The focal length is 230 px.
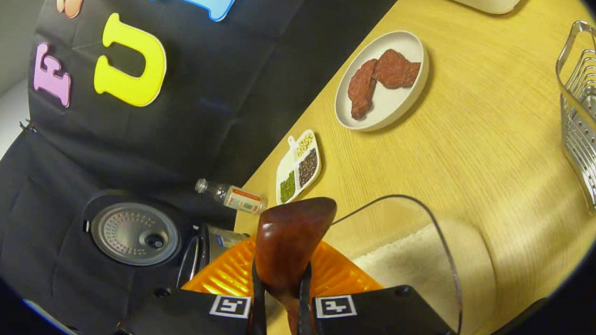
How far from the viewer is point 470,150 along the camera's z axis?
18.9 cm

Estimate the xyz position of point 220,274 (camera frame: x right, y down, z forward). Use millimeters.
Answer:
(-34, 58, 91)

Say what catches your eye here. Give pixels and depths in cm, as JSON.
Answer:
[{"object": "wooden spoon", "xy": [292, 240], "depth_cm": 8.2}]

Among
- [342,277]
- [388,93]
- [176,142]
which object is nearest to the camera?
[342,277]

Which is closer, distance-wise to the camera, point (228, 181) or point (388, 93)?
point (388, 93)

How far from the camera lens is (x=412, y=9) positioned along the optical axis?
0.32m

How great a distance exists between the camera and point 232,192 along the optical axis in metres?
0.54

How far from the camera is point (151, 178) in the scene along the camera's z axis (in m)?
0.77

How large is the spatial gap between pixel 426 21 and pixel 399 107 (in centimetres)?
23.2

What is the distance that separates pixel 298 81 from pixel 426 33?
37.2 cm

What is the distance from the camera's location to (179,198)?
2.782 feet

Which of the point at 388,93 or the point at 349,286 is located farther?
the point at 388,93

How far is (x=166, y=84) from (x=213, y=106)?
6.39 inches

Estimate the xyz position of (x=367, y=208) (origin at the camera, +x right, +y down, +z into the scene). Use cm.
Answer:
(9.3, 6.4, 29.6)

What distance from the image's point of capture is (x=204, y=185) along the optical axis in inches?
20.49

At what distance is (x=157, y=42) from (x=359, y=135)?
584 millimetres

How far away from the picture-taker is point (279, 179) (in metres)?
0.56

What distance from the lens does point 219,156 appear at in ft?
2.43
